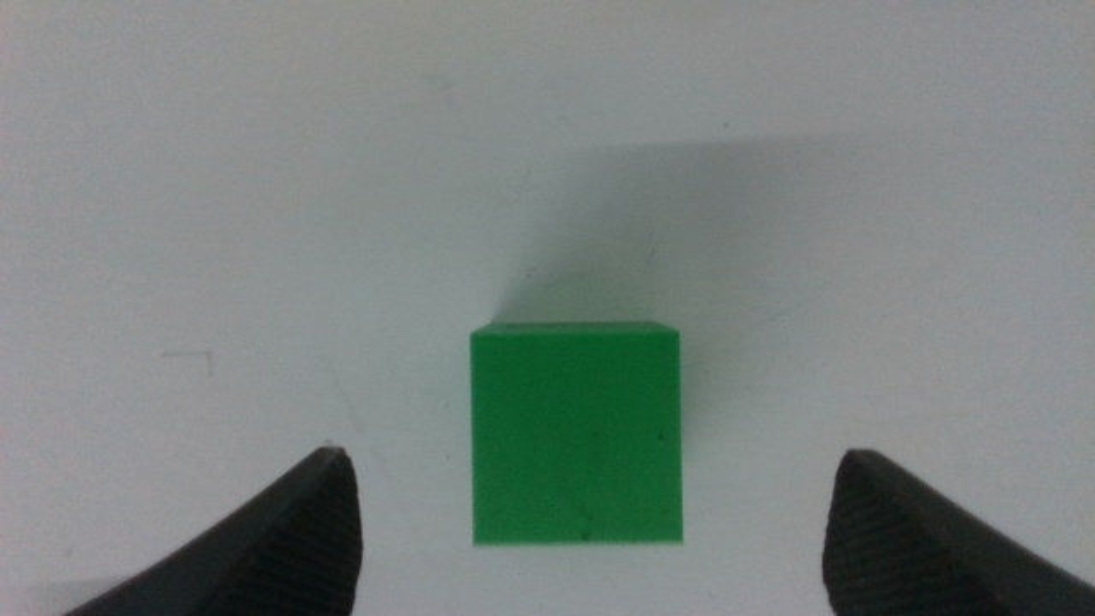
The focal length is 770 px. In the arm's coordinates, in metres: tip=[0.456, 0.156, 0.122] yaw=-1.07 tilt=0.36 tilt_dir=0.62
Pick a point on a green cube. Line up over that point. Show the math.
Green cube: at (575, 382)
Where the gripper would land: (588, 440)
Offset right in the picture ≈ -0.003 m
Offset up in the picture ≈ 0.014 m
Picture right, in the arm's axes = (cos(yaw), sin(yaw)) = (cos(-1.07), sin(-1.07)) = (0.480, -0.877)
Picture up, in the arm's axes = (-sin(yaw), cos(yaw)) = (0.877, 0.480)
Move = offset right · picture right + offset up · picture up = -0.003 · (0.480, -0.877) + 0.014 · (0.877, 0.480) = (0.011, 0.009) m
New position = tip + move = (0.456, 0.156) + (0.011, 0.009) = (0.467, 0.165) m
Length of the move = √(0.011² + 0.009²) = 0.014 m
Lined up before the move (within 0.02 m)? 0.014 < 0.02, so yes
